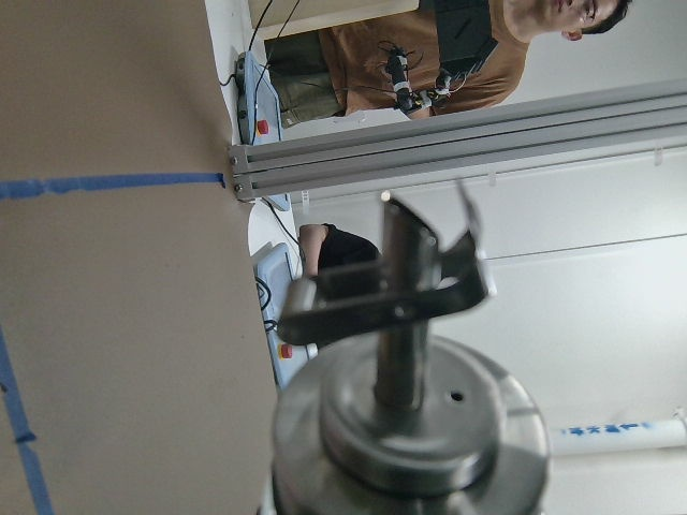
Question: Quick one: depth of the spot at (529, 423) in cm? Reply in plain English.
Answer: Somewhere near 16.4 centimeters.

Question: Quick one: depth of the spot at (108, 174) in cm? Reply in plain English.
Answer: Somewhere near 36.4 centimeters.

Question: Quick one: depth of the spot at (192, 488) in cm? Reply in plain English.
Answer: Somewhere near 42.3 centimeters.

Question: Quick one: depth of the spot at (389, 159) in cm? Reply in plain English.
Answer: Somewhere near 57.1 centimeters.

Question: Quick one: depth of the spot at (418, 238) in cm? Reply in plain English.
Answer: Somewhere near 15.1 centimeters.

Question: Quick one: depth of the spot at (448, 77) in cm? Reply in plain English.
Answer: Somewhere near 120.5 centimeters.

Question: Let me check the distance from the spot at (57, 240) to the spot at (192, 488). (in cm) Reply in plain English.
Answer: About 24.4 centimeters, straight-line.

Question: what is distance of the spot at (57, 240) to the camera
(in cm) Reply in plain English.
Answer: Its depth is about 30.3 centimeters.

